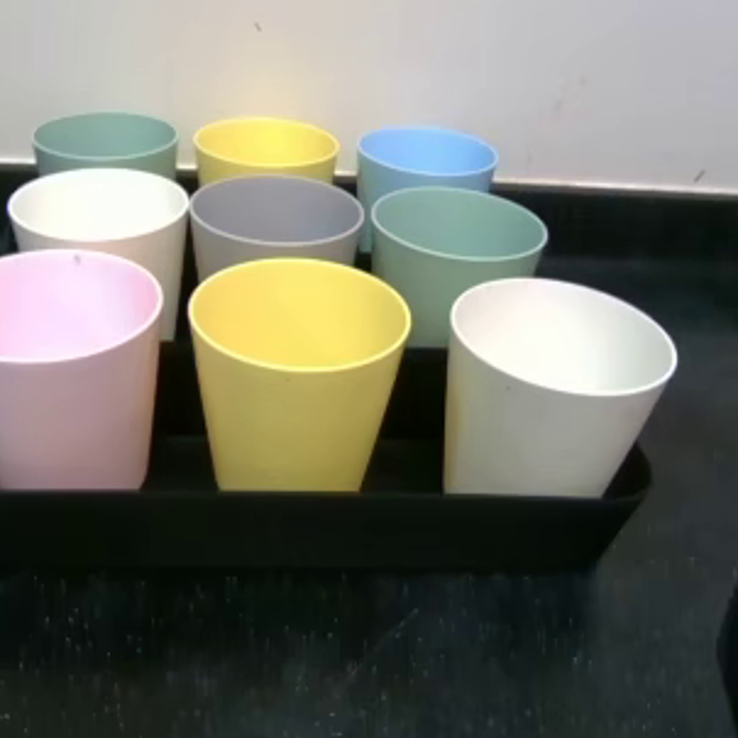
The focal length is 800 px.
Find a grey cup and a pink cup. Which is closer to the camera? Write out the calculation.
Grey cup: pixel (277, 223), depth ≈ 36.8 cm
Pink cup: pixel (50, 367), depth ≈ 23.6 cm
Comparison: 23.6 < 36.8
Answer: pink cup
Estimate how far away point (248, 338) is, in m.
0.295
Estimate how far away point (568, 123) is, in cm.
46.4
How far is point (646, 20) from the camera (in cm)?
43.8
